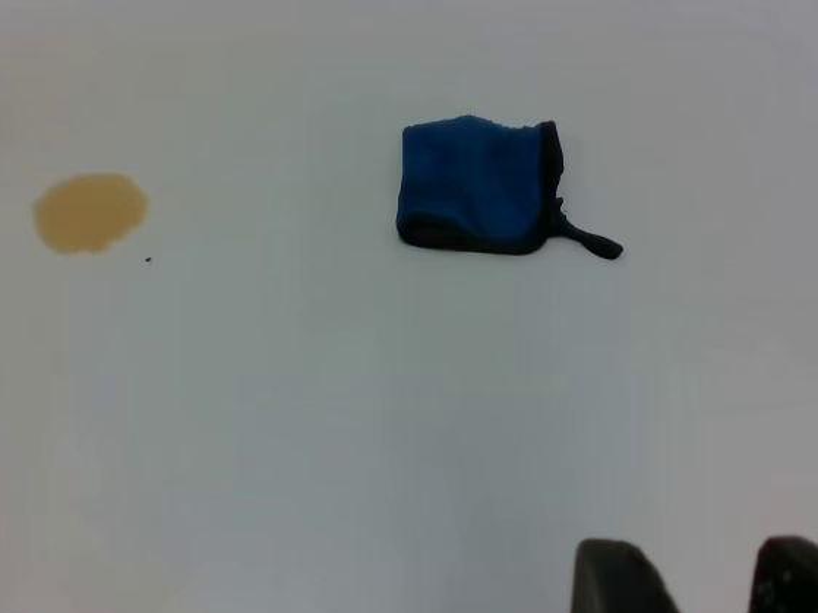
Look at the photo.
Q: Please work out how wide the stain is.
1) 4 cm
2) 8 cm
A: 2
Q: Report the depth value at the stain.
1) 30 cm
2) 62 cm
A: 2
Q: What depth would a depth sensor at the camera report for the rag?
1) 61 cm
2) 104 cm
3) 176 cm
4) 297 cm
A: 1
